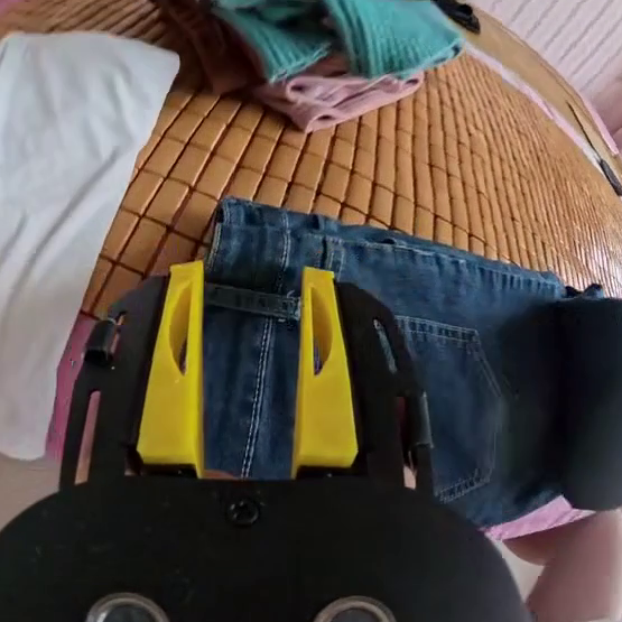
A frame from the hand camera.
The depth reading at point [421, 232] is 29.6 centimetres.
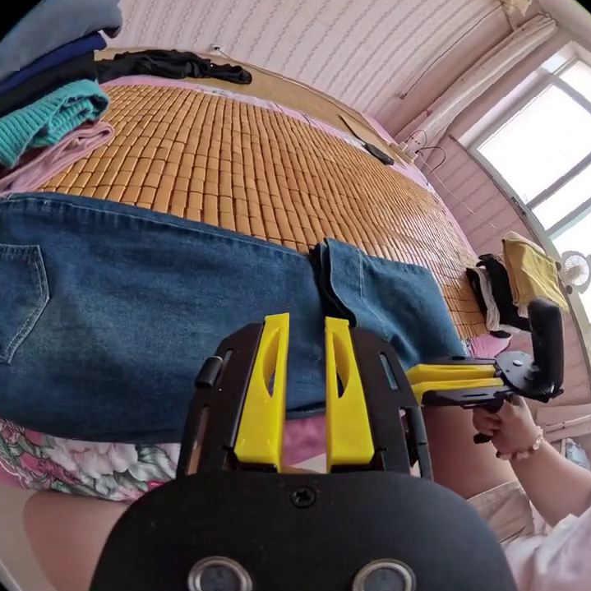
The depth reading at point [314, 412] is 24.1 centimetres.
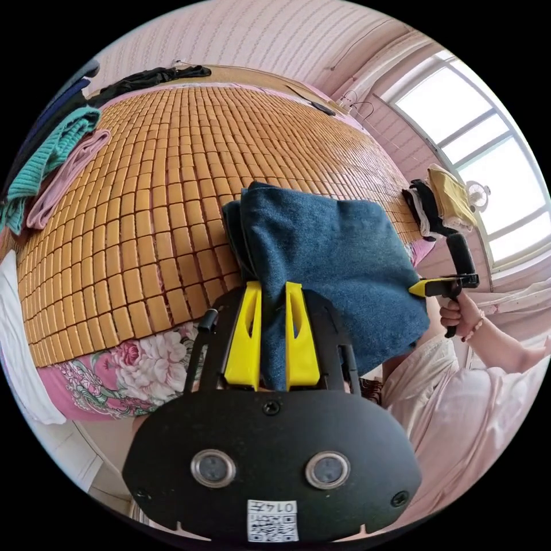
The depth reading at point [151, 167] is 18.2 centimetres.
